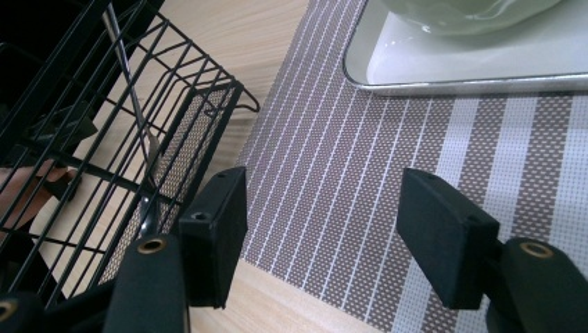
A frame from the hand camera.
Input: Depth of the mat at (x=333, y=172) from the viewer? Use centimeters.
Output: 18.1
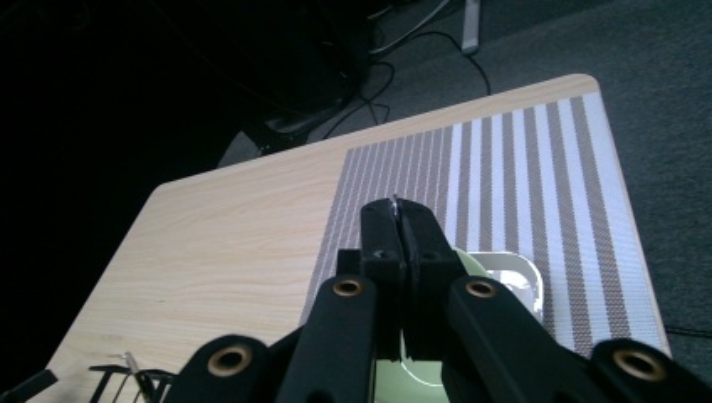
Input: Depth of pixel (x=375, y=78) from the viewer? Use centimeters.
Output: 197.4
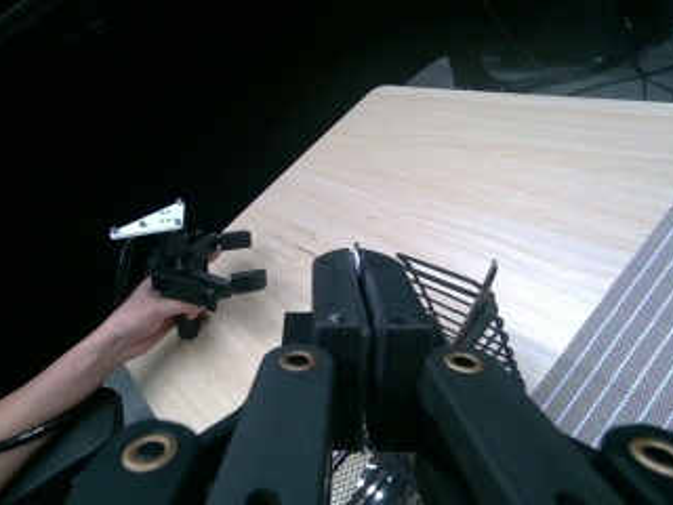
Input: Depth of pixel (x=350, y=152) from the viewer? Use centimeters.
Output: 69.7
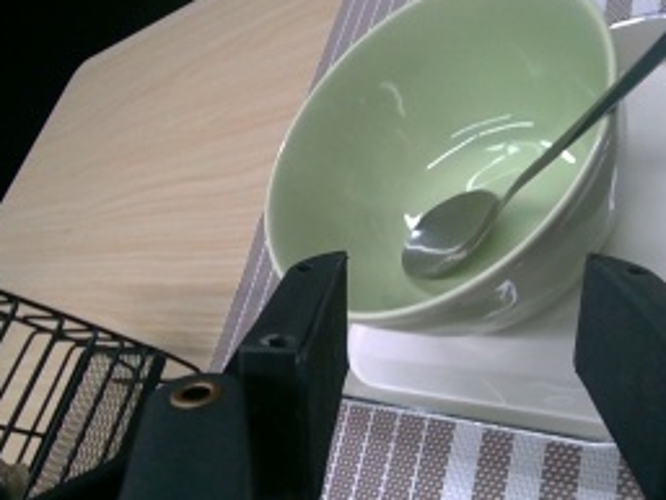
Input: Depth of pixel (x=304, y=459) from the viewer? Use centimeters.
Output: 7.7
